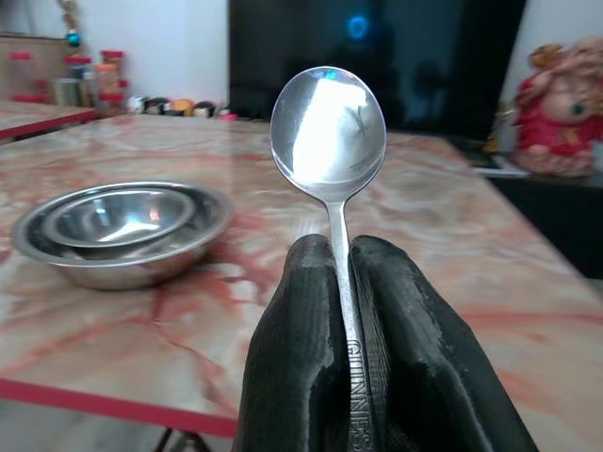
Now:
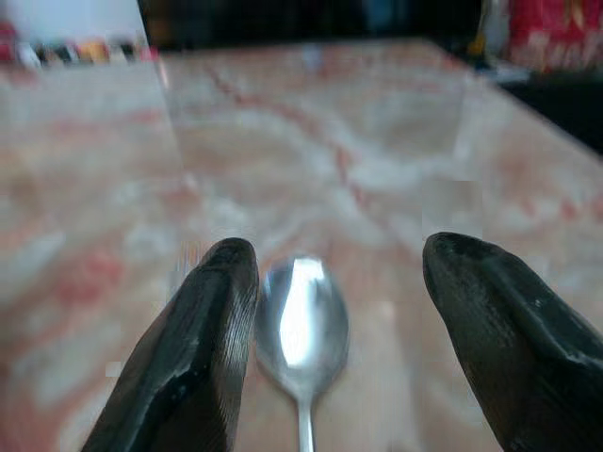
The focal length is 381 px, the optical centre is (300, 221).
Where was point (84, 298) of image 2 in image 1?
[251, 227]
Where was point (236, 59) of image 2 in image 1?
hidden
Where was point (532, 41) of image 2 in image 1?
[534, 150]
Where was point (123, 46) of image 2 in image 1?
[208, 107]
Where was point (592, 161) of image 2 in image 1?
[514, 214]
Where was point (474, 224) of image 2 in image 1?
[439, 228]
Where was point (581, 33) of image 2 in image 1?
[573, 150]
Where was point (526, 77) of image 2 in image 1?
[525, 175]
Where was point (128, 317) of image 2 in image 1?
[274, 234]
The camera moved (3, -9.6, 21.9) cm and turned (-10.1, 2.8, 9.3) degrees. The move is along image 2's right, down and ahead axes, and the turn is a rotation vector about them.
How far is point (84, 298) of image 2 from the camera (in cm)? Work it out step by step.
In image 1: (251, 227)
Lens distortion: small
Without the rotation = (251, 227) rotated by (10.1, -2.8, -9.3) degrees = (227, 169)
Shift in x = 227 - 84 = 143 px
Pixels from centre = 227 - 300 = -73 px
Depth = (focal length * move right - pixels from centre * move ahead) / shift = (381 * 3 - (-73) * 21.9) / 143 = (1143 - (-1598.7)) / 143 = 2741.7 / 143 = 19.2 cm
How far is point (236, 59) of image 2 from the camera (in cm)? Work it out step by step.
In image 1: hidden, so can't triangulate
Depth by eye ~ 67.9 cm
